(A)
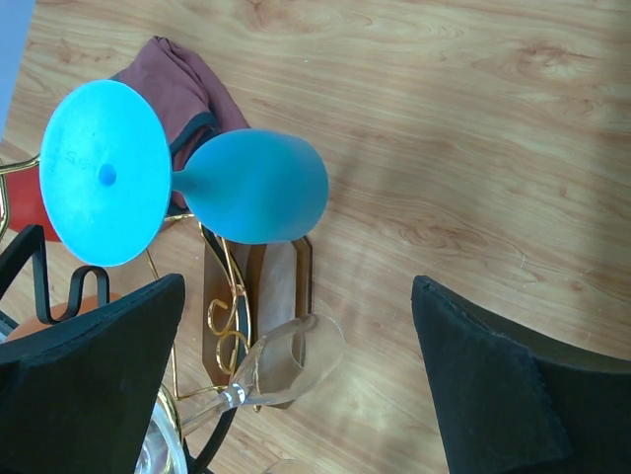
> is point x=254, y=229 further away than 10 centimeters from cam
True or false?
True.
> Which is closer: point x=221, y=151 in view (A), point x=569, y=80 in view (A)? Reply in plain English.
Point x=221, y=151 in view (A), by the look of it.
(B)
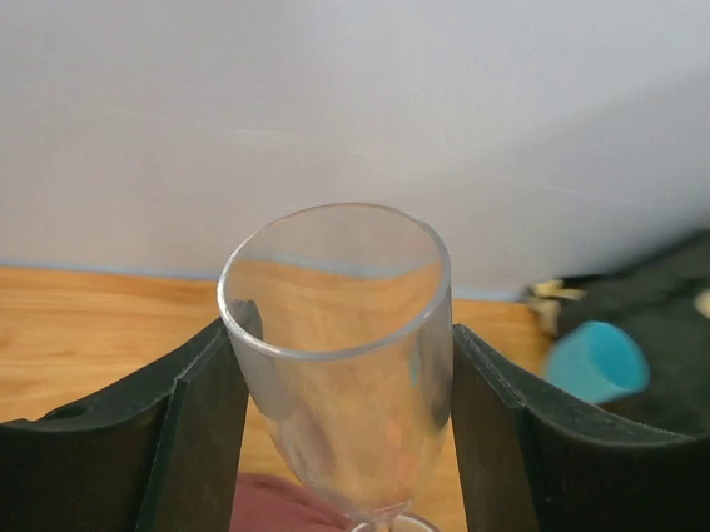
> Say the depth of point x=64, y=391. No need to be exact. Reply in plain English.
The camera is 46 centimeters from point x=64, y=391.
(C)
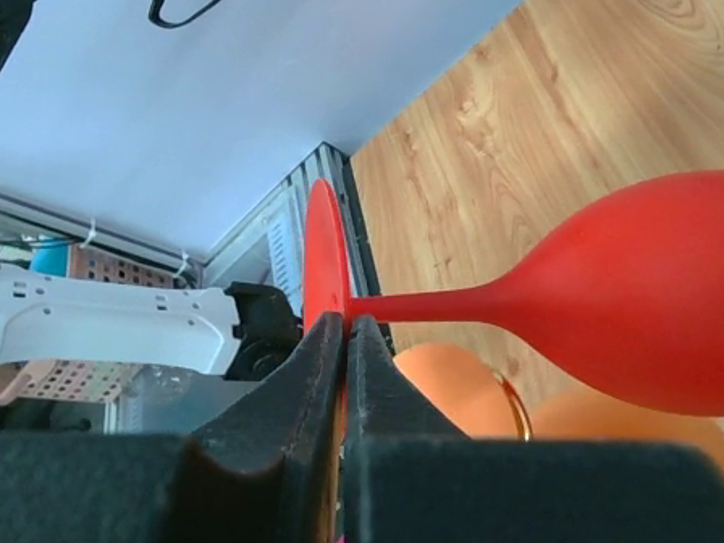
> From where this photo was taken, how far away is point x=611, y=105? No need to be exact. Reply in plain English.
52 centimeters from the camera.
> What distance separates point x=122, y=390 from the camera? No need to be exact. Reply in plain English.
About 88 centimeters from the camera.
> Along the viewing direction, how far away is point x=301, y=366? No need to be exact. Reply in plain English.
It's 11 centimeters away.
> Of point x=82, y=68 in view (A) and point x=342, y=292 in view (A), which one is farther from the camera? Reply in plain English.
Point x=82, y=68 in view (A) is further.
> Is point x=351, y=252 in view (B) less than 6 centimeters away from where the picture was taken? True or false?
False.
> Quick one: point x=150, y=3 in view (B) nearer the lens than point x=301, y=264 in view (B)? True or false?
False.
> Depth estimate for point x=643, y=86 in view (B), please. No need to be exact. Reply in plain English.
It's about 44 centimeters away.
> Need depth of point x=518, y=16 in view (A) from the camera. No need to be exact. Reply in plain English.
It's 35 centimeters away.
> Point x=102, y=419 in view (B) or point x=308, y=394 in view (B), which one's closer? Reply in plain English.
Pretty sure it's point x=102, y=419 in view (B).
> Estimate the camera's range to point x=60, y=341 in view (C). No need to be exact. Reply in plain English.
Close to 48 centimeters.
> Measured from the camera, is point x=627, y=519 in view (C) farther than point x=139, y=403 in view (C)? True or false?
False.
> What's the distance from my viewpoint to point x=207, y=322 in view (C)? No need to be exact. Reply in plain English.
Depth: 53 centimeters.
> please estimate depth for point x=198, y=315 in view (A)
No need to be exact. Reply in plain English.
Point x=198, y=315 in view (A) sits about 48 centimeters away.
